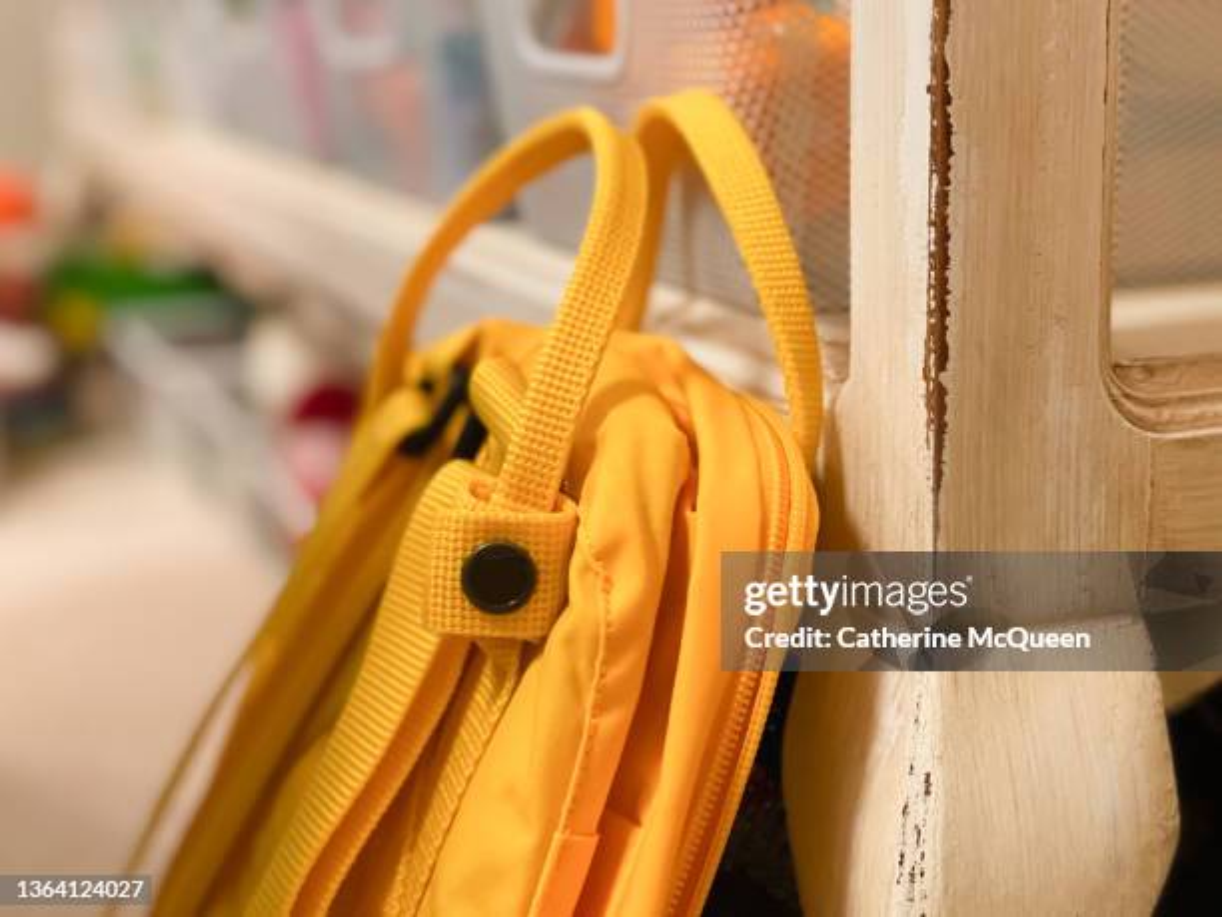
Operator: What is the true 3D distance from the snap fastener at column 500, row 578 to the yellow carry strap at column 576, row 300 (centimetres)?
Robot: roughly 5.9 centimetres
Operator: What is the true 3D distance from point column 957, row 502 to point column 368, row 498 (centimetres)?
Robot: roughly 16.3 centimetres
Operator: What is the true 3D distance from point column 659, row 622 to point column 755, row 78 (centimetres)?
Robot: roughly 12.3 centimetres
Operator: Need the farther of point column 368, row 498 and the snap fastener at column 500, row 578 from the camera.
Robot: point column 368, row 498
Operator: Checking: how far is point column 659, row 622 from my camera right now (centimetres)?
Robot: roughly 39.0 centimetres
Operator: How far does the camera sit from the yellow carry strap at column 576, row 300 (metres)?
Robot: roughly 0.398 metres
